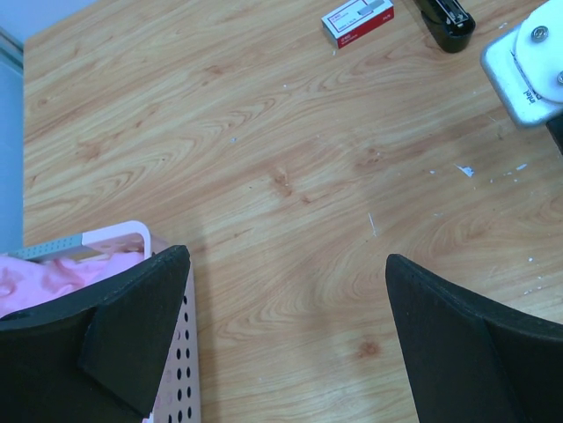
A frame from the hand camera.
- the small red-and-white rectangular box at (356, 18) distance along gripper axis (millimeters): 315
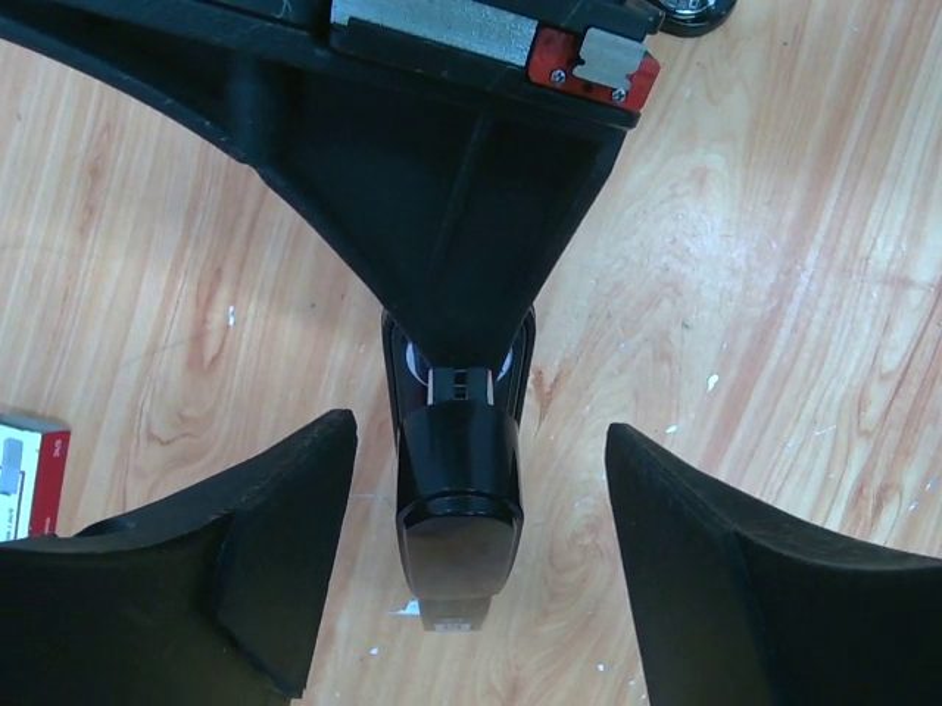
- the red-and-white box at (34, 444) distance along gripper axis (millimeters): 54
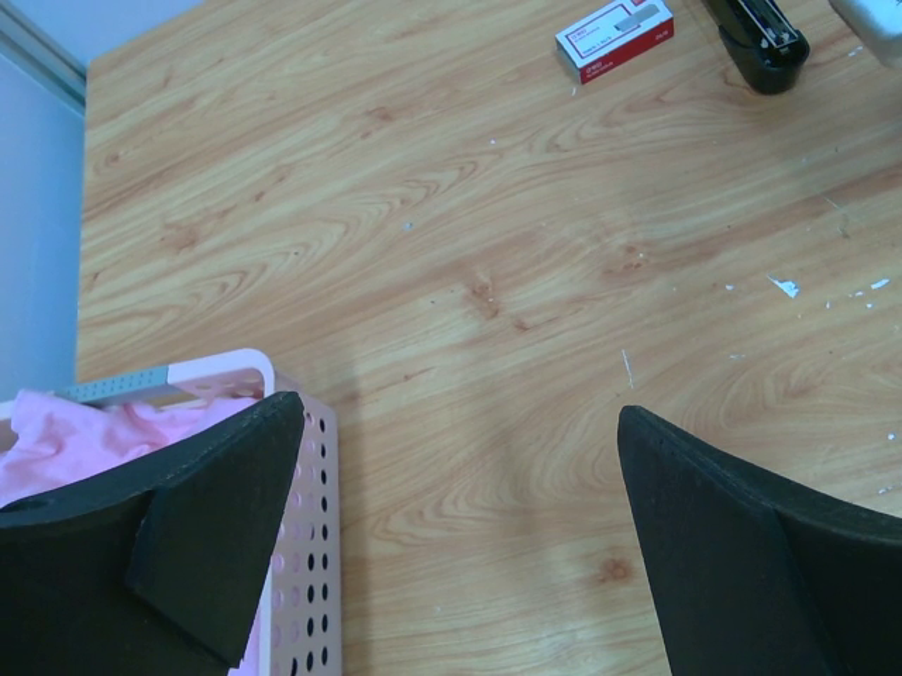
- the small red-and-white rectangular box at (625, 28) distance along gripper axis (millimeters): 312
